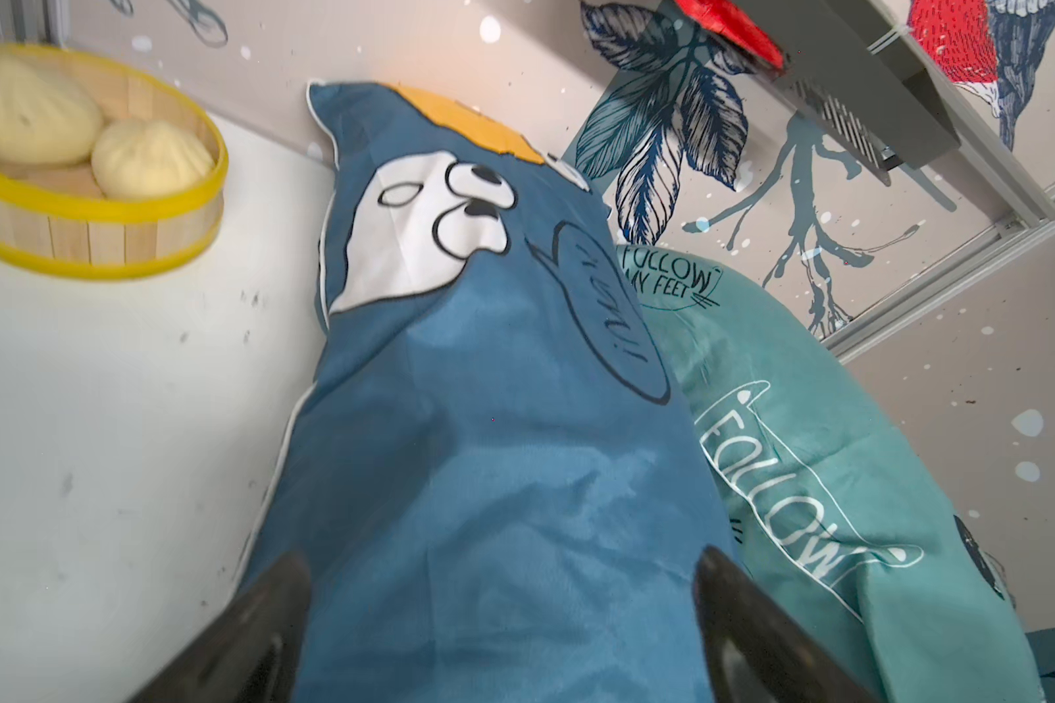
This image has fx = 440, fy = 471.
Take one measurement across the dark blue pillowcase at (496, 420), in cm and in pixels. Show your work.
Actual span: about 23.2 cm
Opposite edges: (307, 398), (698, 444)
Apparent span = sqrt((698 - 307)^2 + (444 - 398)^2) = 394 px
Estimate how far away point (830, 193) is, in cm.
65.0
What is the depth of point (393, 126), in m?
0.368
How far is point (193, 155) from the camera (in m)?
0.334
